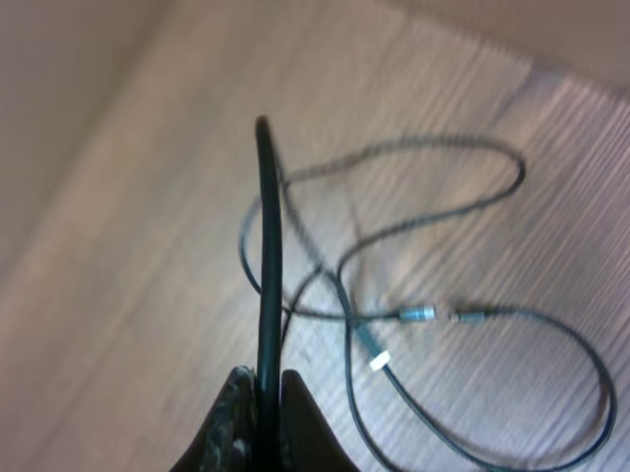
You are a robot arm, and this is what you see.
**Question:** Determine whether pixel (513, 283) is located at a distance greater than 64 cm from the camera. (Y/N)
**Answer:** N

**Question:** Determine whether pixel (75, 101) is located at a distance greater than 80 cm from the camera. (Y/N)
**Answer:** N

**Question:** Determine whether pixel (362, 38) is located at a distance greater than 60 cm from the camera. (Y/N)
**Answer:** N

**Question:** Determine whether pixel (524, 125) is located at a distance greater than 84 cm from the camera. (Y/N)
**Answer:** N

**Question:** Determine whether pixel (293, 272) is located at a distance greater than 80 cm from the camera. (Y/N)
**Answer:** N

